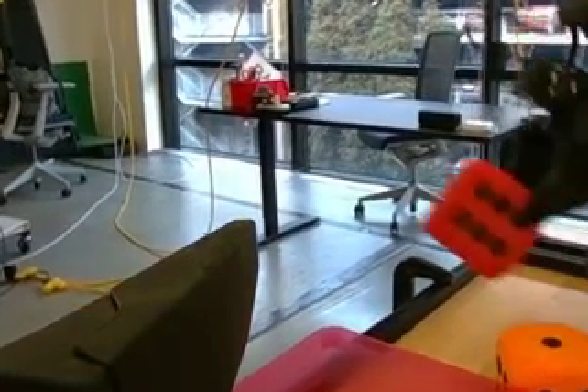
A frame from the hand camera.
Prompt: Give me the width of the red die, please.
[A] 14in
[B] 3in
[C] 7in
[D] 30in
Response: B

